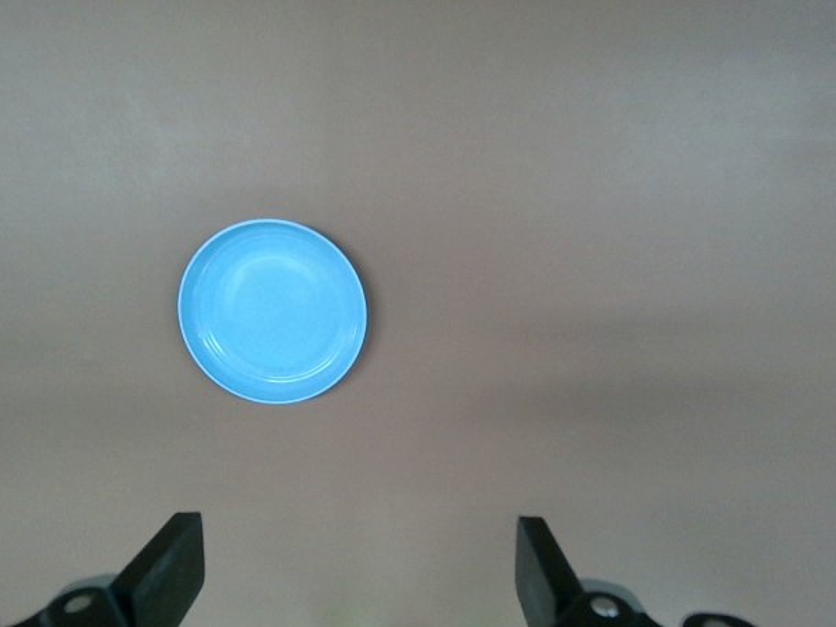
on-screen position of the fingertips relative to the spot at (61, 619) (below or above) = Above.
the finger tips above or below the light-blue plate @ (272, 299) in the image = Below.
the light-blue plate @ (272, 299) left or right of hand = Left.
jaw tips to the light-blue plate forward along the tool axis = 0.427 m.
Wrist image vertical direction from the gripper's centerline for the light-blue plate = Up.
